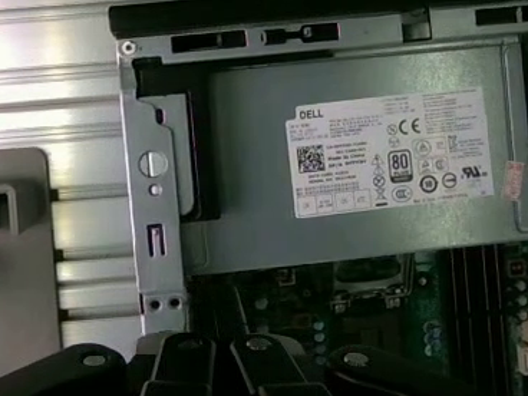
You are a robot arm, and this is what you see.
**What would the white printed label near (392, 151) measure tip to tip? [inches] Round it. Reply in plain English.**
That's around 3 in.

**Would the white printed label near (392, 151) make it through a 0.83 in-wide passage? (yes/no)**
no

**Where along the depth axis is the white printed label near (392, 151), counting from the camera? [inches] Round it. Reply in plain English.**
9 in or so.

